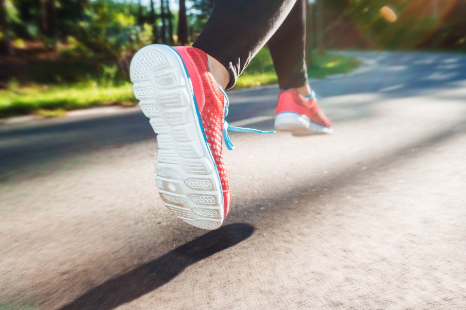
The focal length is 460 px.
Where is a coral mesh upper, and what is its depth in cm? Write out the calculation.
Location: (208, 108)
Opposite edges: (194, 48), (226, 214)
Apparent size = √((226 − 194)² + (214 − 48)²) = 169 px
True size ≈ 23.4 cm
Distance from the camera = focal length × true size / apparent size = 460 × 23.4 / 169 = 63.7 cm
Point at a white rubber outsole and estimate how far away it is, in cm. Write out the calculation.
Location: (178, 137)
Opposite edges: (151, 45), (204, 228)
Apparent size = √((204 − 151)² + (228 − 45)²) = 191 px
True size ≈ 26.1 cm
Distance from the camera = focal length × true size / apparent size = 460 × 26.1 / 191 = 62.9 cm
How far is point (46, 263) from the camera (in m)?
0.621
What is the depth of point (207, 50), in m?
0.646
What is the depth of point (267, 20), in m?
0.660
